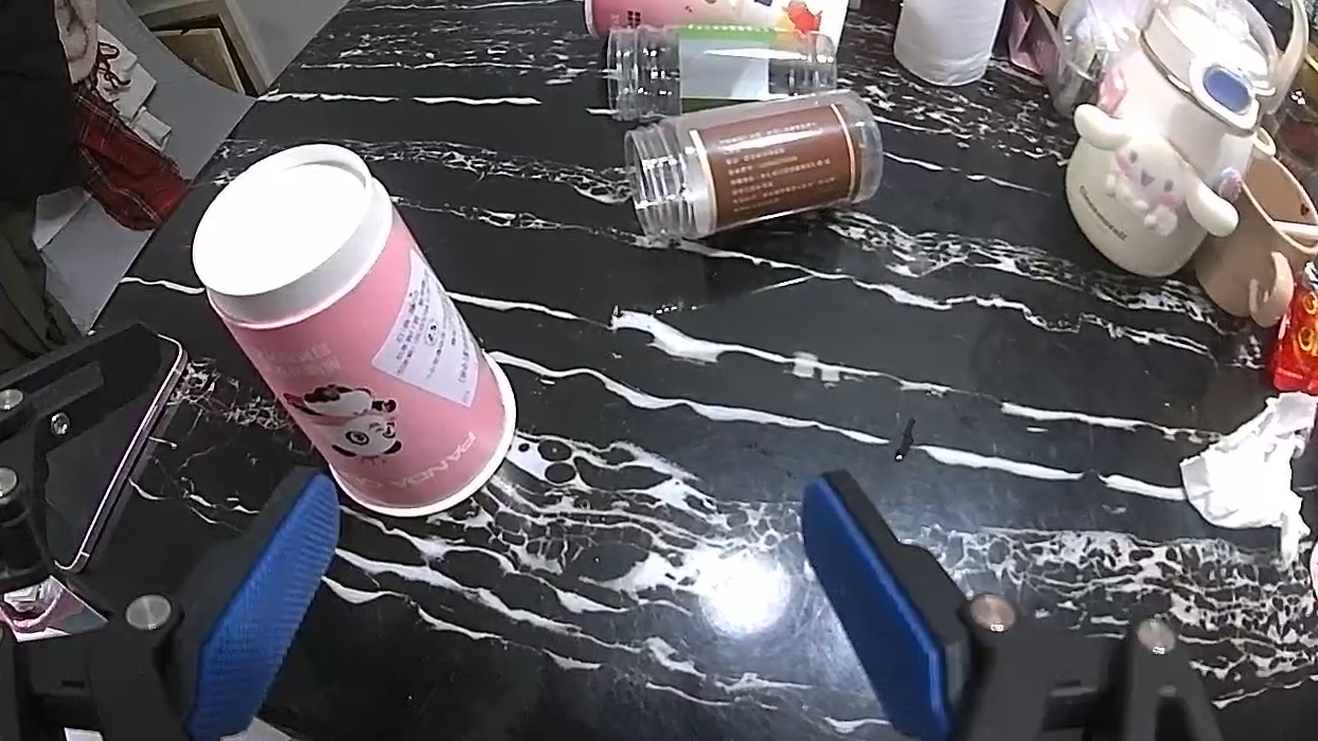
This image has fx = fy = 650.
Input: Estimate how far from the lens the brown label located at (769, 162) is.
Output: Maybe 27.9cm.
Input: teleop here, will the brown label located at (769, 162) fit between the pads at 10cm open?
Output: yes
